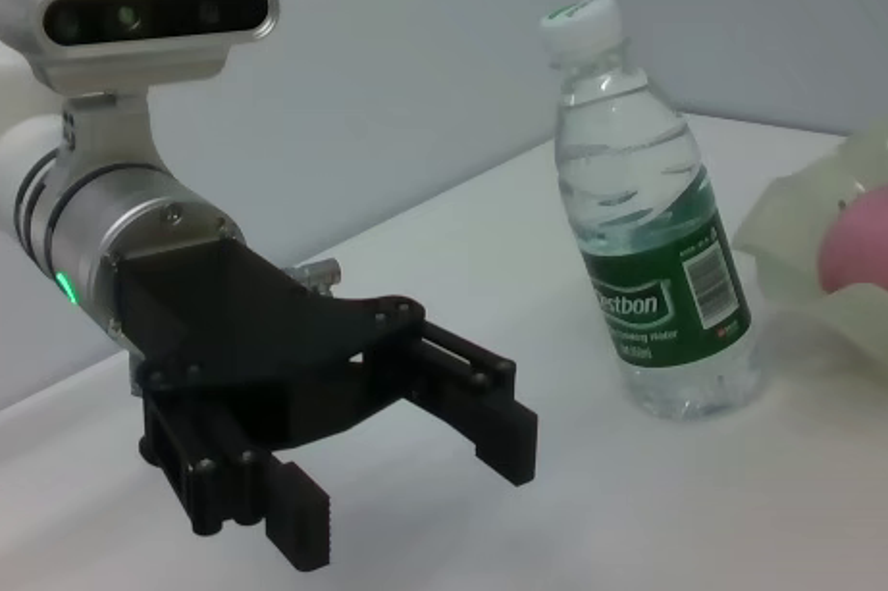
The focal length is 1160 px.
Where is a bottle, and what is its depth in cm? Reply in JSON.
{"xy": [634, 185], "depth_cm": 46.3}
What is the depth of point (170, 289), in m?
0.360
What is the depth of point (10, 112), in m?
0.481
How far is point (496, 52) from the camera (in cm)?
92.7
